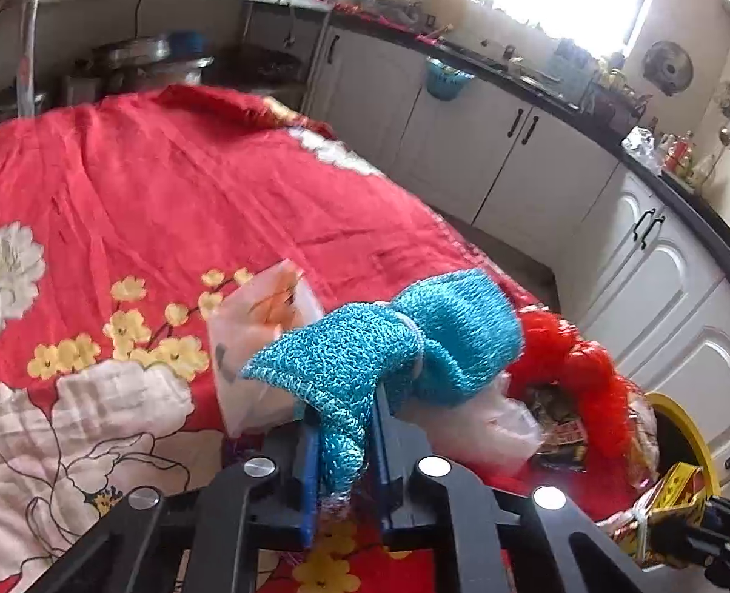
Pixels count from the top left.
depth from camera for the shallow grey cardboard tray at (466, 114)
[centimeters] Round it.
This image doesn't seem to have a shallow grey cardboard tray in it.
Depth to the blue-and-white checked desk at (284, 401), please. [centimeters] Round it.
I can't find the blue-and-white checked desk in this picture.
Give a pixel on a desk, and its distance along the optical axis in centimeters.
(99, 177), 26 centimetres
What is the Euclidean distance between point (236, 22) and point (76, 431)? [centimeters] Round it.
165 centimetres
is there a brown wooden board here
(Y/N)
N
